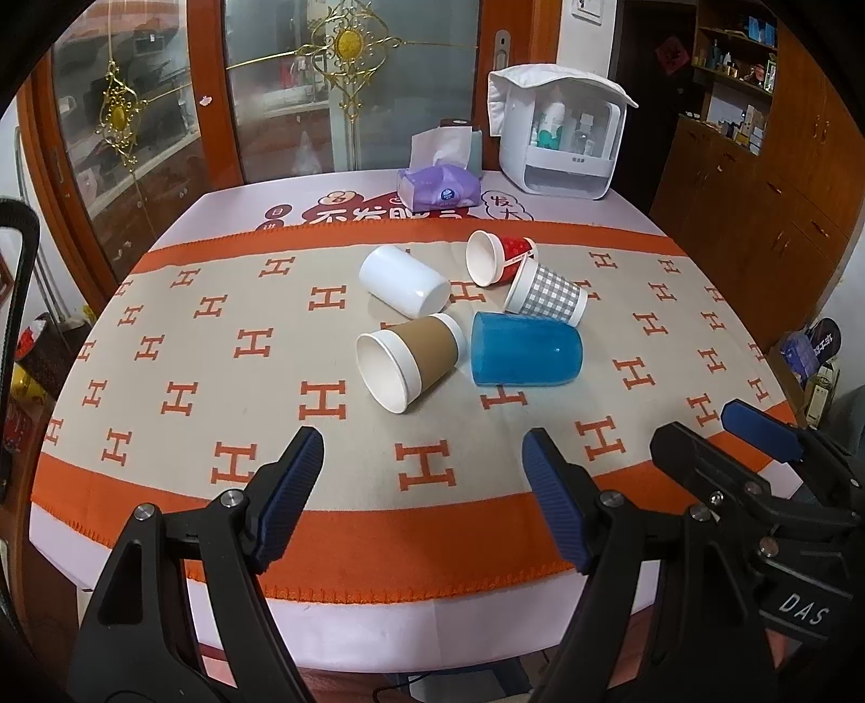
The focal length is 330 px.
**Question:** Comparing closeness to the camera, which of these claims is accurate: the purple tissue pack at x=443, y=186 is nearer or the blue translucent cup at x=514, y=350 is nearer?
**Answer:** the blue translucent cup is nearer

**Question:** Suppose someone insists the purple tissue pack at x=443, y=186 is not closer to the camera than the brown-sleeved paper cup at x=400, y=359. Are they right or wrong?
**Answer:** right

